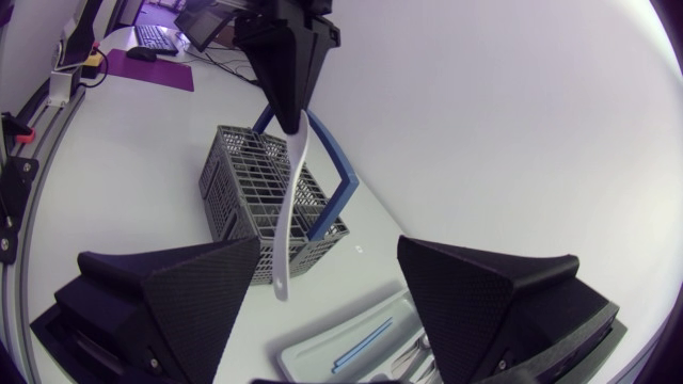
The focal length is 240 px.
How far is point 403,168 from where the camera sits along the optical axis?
773 millimetres

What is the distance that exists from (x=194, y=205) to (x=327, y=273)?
10.17 inches

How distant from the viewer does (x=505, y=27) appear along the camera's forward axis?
0.518m

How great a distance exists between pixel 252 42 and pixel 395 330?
1.576ft

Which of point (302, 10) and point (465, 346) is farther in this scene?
point (302, 10)

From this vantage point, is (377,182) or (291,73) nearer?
(291,73)

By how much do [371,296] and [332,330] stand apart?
0.578 ft

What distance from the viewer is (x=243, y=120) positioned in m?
0.688

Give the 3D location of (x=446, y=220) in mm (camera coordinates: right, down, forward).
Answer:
(343, 121, 662)

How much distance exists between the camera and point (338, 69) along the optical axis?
1.007 meters

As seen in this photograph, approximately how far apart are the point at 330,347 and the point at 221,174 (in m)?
0.292

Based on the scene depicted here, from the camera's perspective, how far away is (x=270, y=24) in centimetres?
12.2

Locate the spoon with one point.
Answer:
(285, 203)

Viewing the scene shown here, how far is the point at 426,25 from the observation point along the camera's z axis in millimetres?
724

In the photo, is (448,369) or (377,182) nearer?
(448,369)

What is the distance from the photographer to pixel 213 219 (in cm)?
32.3

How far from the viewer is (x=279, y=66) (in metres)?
0.150

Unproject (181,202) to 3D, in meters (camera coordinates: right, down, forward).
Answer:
(-0.240, 0.036, 0.336)
